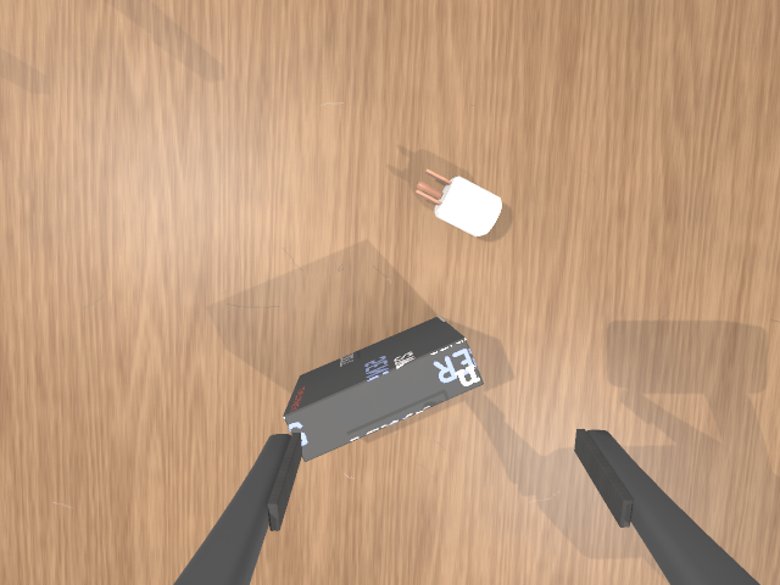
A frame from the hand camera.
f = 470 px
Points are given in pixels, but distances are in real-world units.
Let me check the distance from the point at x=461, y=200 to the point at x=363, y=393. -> 116 mm
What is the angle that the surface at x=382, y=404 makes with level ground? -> 0°
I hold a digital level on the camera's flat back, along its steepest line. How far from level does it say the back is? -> 7°
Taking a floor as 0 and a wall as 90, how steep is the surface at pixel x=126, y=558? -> 0°
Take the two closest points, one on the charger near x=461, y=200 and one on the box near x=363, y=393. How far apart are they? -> 53 mm
